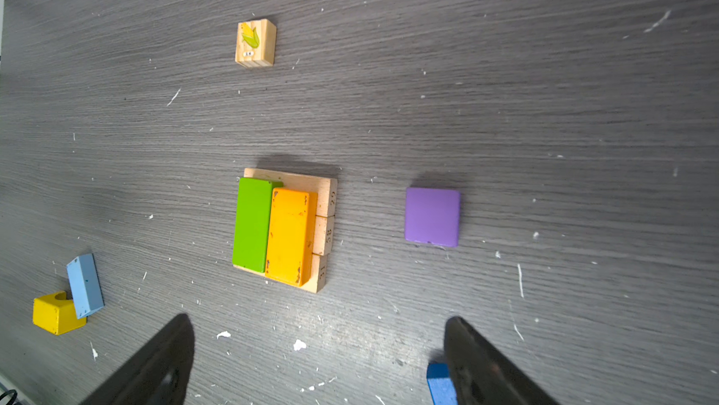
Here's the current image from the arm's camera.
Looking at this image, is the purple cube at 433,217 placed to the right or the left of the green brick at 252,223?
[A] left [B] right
B

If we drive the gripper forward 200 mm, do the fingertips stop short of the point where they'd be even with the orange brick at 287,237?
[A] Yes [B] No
B

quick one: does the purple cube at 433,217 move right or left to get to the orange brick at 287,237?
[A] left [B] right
A

